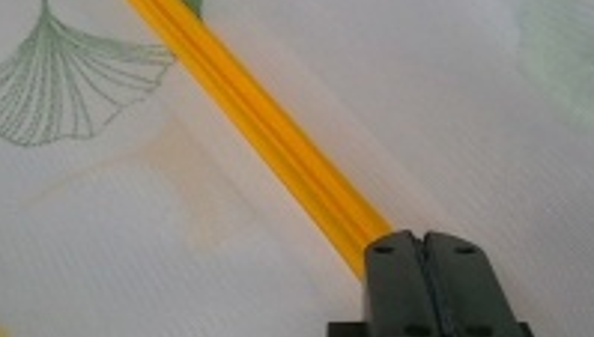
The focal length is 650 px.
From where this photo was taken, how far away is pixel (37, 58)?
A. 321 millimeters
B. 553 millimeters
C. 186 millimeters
C
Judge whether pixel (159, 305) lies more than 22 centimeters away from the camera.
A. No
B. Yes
A
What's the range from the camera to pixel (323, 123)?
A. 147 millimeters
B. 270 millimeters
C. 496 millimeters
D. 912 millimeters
A
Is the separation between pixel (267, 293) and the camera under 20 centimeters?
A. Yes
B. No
A
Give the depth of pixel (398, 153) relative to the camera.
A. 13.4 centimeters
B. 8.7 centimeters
A
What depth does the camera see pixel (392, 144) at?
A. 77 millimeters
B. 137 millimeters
B
